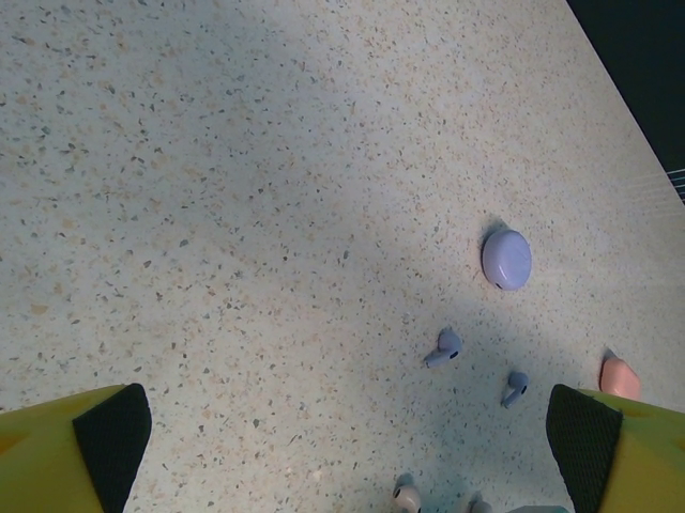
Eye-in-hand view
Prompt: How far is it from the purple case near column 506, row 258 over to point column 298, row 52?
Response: Roughly 8.2 inches in a straight line.

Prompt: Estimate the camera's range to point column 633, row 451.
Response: Close to 2.7 inches.

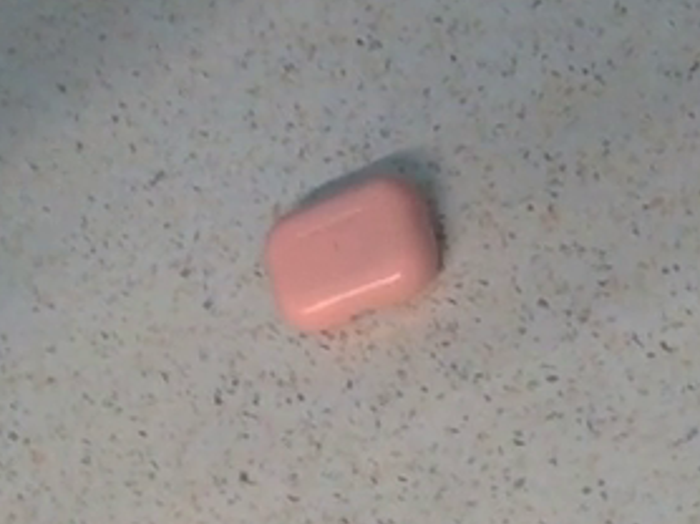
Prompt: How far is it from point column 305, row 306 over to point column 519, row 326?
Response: Roughly 2.8 inches in a straight line.

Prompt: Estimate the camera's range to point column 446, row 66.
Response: Close to 14.0 inches.

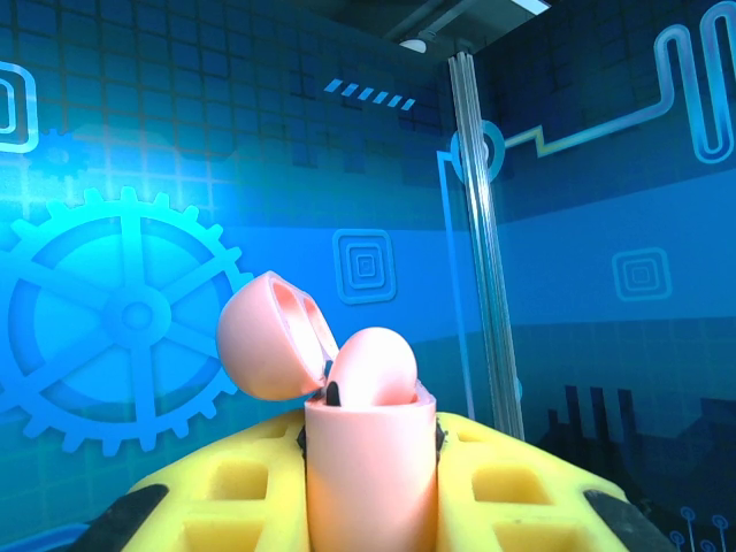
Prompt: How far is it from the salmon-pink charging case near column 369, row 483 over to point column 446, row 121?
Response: Roughly 34.6 inches in a straight line.

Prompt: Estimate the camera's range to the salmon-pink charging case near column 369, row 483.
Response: Close to 2.4 inches.

